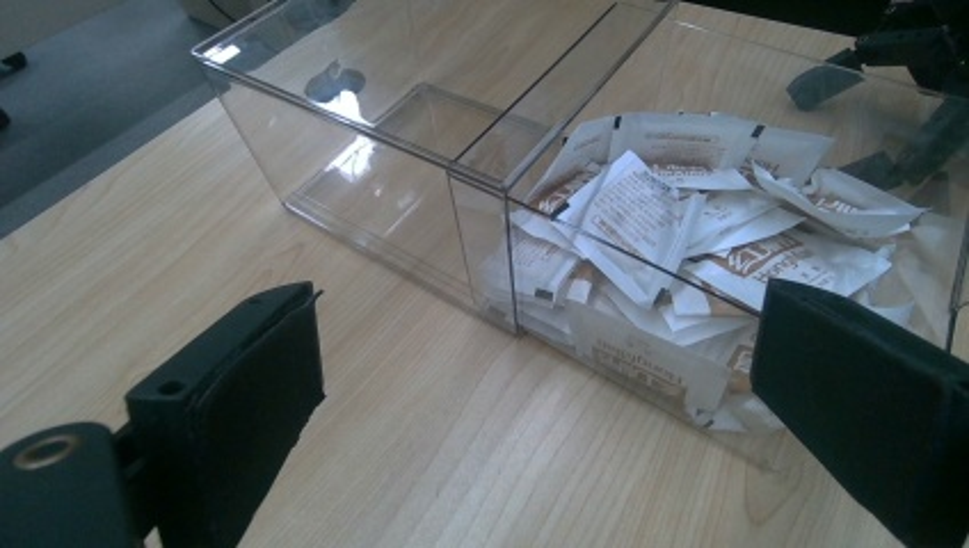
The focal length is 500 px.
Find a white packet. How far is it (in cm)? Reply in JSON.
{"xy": [803, 256], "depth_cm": 20.6}
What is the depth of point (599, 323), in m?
0.208
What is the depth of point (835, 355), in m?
0.076
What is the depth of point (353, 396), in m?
0.249
